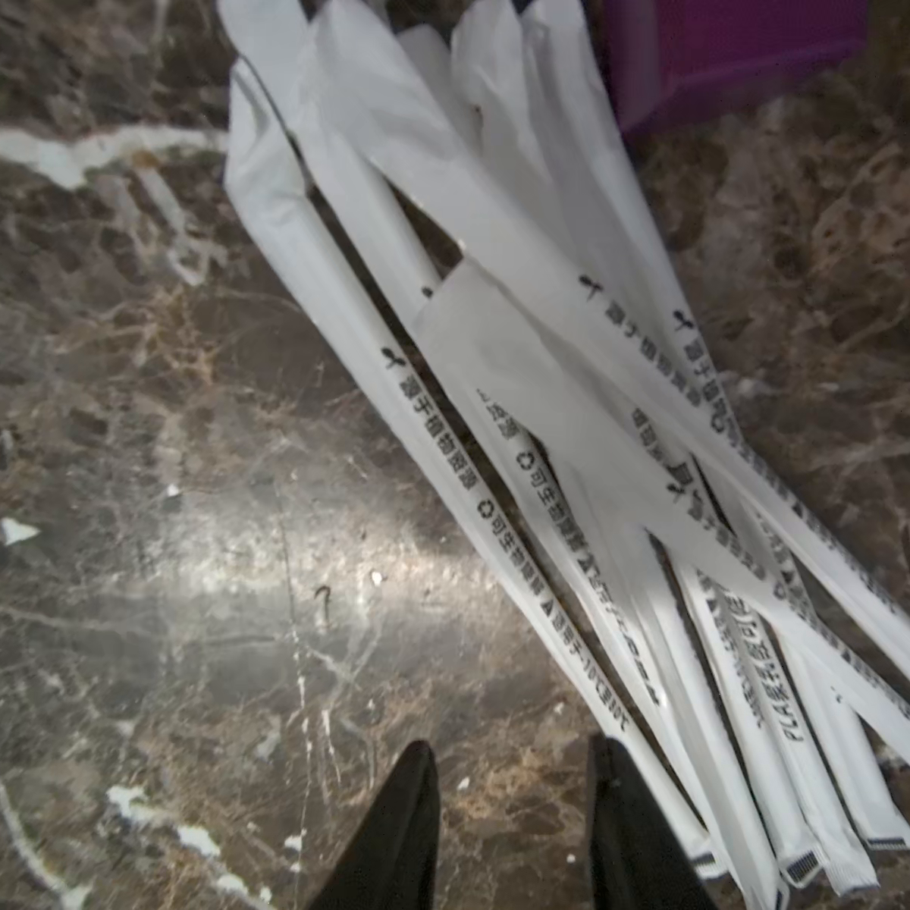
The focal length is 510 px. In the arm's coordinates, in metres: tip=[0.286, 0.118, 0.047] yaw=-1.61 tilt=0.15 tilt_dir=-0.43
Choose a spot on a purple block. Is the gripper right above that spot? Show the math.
Purple block: at (704, 58)
Going straight down, the gripper lands at: (501, 621)
Error right in the image ≈ 0.026 m
Error up in the image ≈ 0.106 m
Image right, in the arm's axes = (cos(yaw), sin(yaw)) = (cos(-1.61), sin(-1.61)) = (-0.039, -0.999)
Image up, in the arm's axes = (-sin(yaw), cos(yaw)) = (0.999, -0.039)
Move = error right * image right + error up * image up = 0.026 * (-0.039, -0.999) + 0.106 * (0.999, -0.039) = (0.105, -0.030) m
Target = tip + move = (0.286, 0.118) + (0.105, -0.030) = (0.391, 0.088) m
Length of the move = sqrt(0.105^2 + (-0.030)^2) = 0.109 m
Lined up (within 0.02 m)? 0.109 >= 0.02, so no
